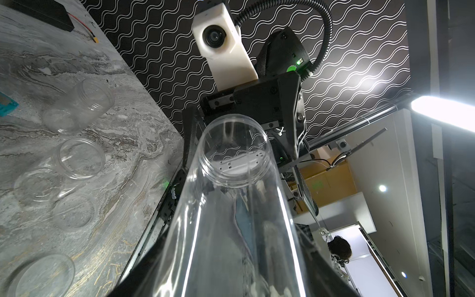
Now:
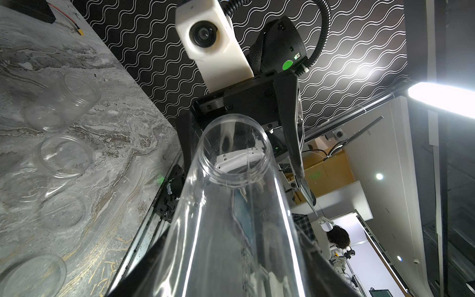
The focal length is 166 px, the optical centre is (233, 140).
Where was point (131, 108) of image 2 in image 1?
[139, 112]
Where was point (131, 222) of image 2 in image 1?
[136, 225]
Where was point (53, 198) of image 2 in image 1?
[65, 198]
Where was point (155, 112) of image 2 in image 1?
[162, 118]
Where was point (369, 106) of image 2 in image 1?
[372, 117]
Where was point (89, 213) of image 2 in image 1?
[97, 214]
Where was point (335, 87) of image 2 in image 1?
[338, 98]
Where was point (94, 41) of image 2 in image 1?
[107, 49]
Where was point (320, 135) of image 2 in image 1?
[323, 145]
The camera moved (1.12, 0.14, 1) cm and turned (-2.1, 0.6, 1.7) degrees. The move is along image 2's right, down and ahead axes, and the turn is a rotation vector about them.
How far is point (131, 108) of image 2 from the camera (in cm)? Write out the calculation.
Match in image 1: (139, 112)
Lens distortion: small
Without the rotation = (139, 112) rotated by (2.1, -0.6, -1.7) degrees = (135, 108)
Shift in x = 135 - 131 = 4 px, too small to triangulate
Depth ≈ 56.8 cm
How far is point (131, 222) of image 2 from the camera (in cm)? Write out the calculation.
Match in image 1: (136, 225)
Lens distortion: small, but non-square pixels can throw off triangulation
Depth ≈ 40.5 cm
